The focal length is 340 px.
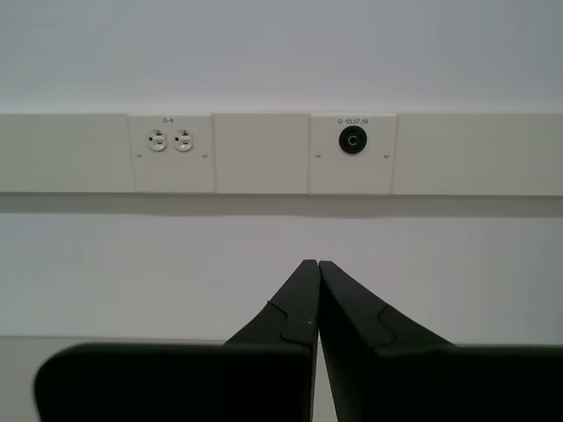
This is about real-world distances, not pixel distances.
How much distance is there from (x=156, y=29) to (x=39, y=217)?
12.36 inches

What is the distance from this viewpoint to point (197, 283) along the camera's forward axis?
1.781 feet

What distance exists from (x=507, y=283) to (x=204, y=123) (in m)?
0.553

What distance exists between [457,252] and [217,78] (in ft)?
1.476

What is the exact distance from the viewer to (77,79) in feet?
1.411

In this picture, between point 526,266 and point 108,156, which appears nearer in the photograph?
point 108,156

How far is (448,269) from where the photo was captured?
22.13 inches

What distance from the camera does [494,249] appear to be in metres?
0.555

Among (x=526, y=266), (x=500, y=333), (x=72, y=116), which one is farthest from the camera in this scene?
(x=500, y=333)

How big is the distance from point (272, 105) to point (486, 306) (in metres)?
0.498

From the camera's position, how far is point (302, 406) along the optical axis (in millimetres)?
39

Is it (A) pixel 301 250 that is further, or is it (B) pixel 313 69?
(A) pixel 301 250

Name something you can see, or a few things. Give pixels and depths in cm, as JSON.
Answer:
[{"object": "white wall", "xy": [282, 53], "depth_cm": 43.1}]

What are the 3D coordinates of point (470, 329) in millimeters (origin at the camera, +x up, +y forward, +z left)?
(-211, 618, -332)

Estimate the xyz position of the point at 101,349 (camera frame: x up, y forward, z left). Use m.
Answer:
(-0.014, 0.035, 0.019)

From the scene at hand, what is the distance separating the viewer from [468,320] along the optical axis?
60.6 cm

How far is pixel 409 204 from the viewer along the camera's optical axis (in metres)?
0.519

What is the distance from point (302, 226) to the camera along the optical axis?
0.523m
